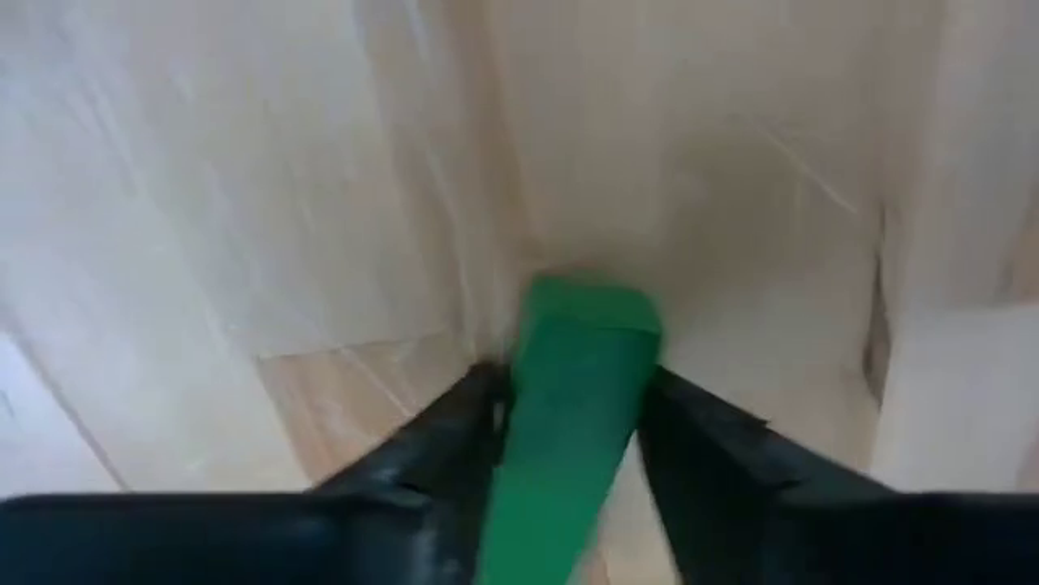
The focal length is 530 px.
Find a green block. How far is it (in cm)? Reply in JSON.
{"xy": [590, 327], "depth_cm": 8.3}
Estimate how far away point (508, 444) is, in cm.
9.5
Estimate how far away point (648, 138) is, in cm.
8.0
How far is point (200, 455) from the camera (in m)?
0.11
